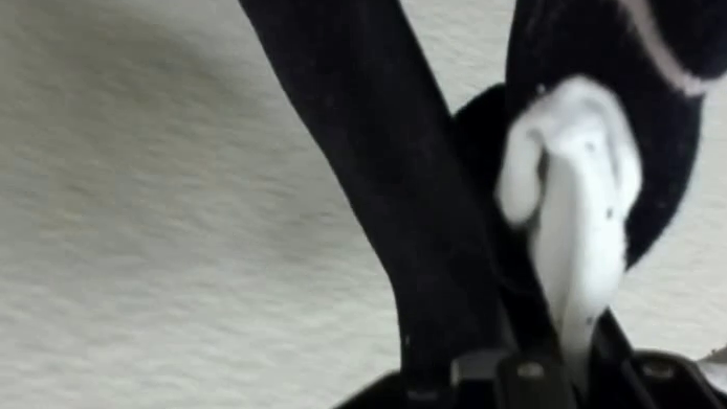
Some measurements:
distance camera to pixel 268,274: 278 mm.
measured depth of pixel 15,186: 258 mm.
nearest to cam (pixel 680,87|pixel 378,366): Pixel 680,87.
